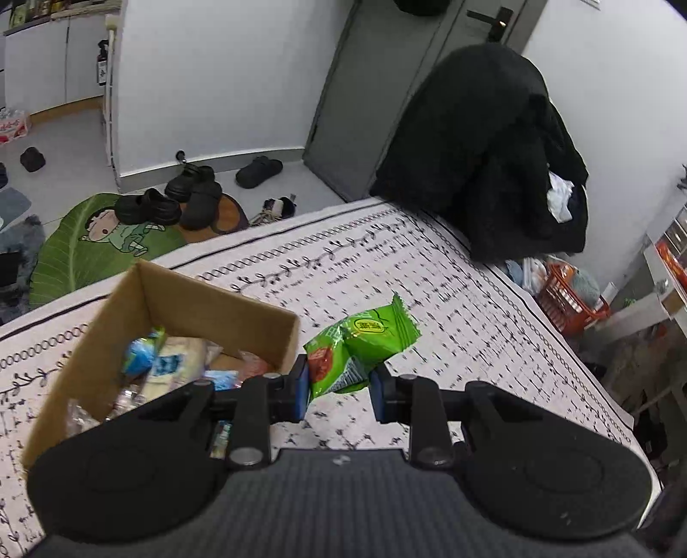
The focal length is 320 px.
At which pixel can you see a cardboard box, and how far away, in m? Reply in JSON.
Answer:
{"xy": [129, 301], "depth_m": 0.224}

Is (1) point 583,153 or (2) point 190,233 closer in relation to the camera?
(1) point 583,153

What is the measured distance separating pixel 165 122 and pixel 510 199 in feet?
3.771

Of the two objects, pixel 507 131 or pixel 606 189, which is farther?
pixel 606 189

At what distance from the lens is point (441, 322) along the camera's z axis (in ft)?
1.313

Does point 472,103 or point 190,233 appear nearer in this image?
point 472,103

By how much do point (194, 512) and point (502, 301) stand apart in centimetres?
50.8

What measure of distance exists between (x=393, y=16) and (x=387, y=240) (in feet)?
3.497

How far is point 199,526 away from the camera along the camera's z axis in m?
0.037

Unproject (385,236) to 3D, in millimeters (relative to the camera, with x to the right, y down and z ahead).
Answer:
(69, -77, 481)

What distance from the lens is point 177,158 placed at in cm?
108.9

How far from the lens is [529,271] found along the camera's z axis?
0.537m

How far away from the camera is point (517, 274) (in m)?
0.526

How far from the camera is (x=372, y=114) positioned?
1146 mm

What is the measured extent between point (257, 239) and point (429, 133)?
0.327 metres

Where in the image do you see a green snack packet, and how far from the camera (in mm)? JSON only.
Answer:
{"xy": [359, 350], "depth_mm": 131}

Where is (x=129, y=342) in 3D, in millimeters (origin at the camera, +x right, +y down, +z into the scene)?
(-182, 48, 231)

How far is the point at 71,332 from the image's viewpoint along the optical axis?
24.2 centimetres

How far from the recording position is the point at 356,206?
52.4 cm
